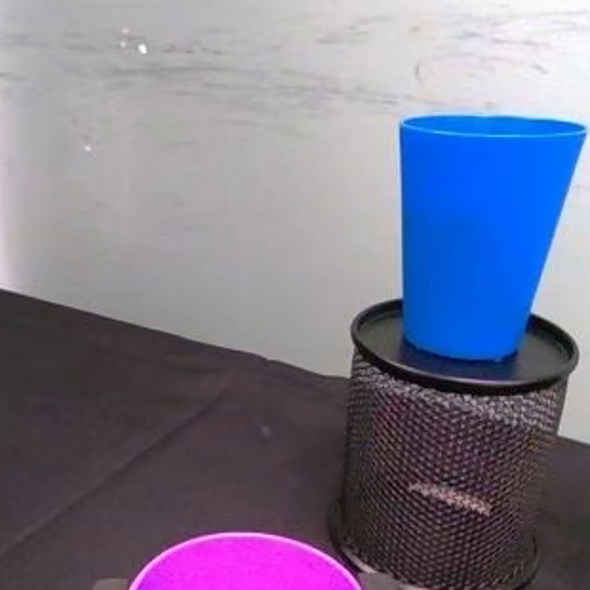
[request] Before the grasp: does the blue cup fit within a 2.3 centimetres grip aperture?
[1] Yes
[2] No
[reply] [2] No
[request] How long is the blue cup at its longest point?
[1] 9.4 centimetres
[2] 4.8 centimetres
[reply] [1] 9.4 centimetres
